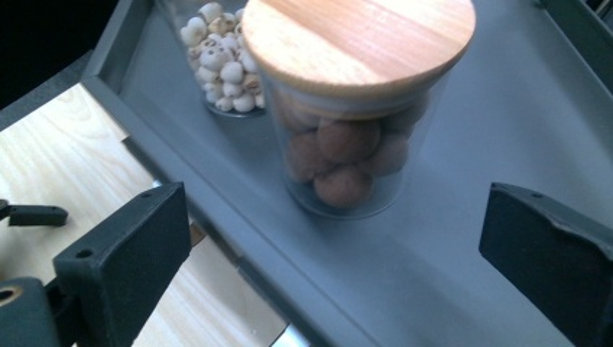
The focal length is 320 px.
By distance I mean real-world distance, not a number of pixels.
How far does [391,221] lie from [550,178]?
0.086 m

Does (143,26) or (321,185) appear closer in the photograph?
(321,185)

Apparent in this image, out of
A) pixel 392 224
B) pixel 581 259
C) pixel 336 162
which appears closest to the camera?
pixel 581 259

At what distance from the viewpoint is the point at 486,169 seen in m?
0.160

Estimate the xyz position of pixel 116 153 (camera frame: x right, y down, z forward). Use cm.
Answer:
(-20.0, -2.1, 32.9)

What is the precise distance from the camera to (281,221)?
0.149m

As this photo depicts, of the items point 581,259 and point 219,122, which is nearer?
point 581,259

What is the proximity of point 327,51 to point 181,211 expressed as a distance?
59mm

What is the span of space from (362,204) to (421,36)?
0.073 m

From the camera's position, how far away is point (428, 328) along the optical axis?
0.408ft

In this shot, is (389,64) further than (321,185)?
No

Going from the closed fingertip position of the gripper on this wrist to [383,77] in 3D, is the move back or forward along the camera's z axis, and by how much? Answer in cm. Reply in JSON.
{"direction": "back", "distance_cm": 3.6}

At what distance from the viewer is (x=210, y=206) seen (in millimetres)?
128

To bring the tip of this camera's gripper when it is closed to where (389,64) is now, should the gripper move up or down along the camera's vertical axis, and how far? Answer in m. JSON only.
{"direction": "up", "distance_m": 0.034}

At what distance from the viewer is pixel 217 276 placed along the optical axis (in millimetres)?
257

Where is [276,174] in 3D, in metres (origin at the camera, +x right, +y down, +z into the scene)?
(-0.015, 0.000, 0.162)

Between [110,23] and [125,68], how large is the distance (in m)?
0.032

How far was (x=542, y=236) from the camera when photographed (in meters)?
0.072

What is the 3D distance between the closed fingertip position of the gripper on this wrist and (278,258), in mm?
31

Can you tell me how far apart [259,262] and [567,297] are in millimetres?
88

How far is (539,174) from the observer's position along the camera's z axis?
159 millimetres

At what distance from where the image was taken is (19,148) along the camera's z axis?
34.2cm

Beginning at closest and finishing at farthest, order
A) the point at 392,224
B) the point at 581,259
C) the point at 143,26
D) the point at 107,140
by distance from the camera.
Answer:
1. the point at 581,259
2. the point at 392,224
3. the point at 143,26
4. the point at 107,140

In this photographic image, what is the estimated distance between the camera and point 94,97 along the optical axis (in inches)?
6.66

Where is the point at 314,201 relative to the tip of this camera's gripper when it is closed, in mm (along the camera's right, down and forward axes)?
(-5, 6, 28)

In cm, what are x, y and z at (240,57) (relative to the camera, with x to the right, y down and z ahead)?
(-3.3, -5.8, 15.7)

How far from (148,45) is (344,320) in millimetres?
220
